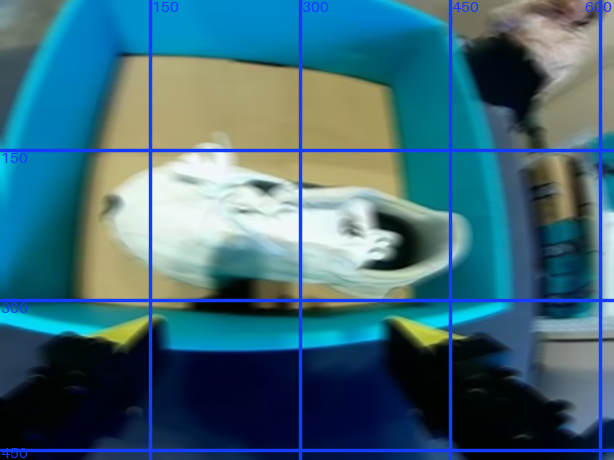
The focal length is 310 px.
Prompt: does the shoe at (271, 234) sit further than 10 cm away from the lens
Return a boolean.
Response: True

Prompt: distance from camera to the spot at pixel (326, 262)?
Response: 19.7 cm

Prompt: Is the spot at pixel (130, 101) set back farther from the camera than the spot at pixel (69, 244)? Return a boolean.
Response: True

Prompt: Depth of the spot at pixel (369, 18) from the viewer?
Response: 26.3 cm

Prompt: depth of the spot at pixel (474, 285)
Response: 24.9 cm

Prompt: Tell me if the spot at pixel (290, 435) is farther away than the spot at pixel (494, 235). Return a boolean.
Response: True

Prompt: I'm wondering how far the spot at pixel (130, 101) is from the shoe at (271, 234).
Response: 23.2 cm

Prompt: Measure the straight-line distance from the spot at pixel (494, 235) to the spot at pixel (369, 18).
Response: 24.6 cm

